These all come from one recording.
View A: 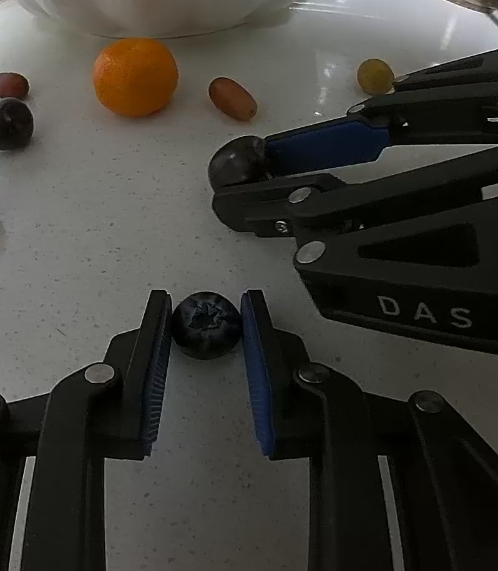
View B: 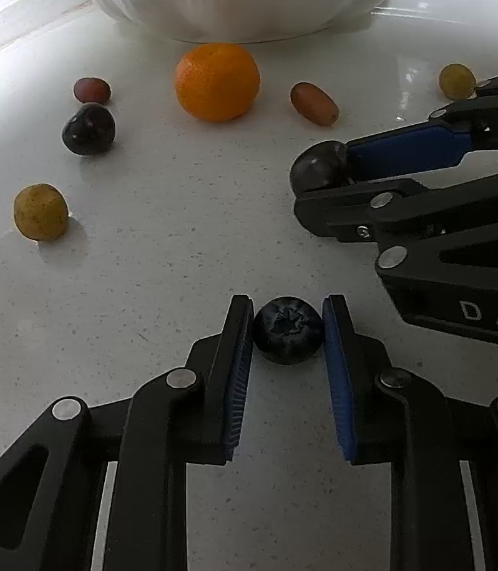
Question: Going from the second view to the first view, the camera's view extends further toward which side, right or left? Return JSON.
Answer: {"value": "right"}

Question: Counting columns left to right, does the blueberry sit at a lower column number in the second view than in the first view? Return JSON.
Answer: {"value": "no"}

